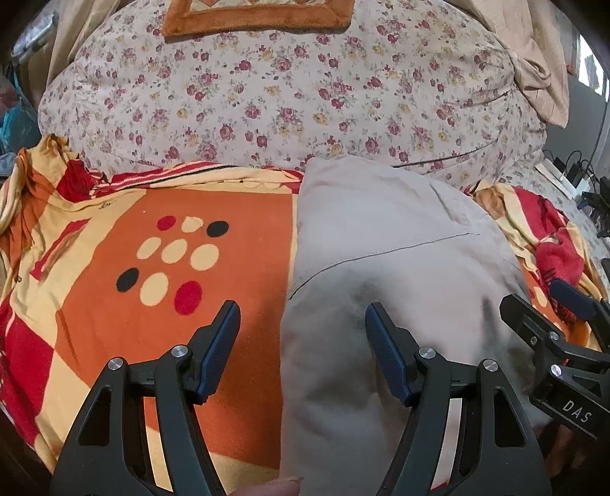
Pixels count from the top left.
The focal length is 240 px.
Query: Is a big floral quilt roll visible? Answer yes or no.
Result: yes
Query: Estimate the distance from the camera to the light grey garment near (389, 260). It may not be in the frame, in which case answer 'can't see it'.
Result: 14.6 centimetres.
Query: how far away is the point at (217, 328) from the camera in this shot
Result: About 9.0 centimetres.
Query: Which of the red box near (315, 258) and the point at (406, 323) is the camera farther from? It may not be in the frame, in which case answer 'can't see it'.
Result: can't see it
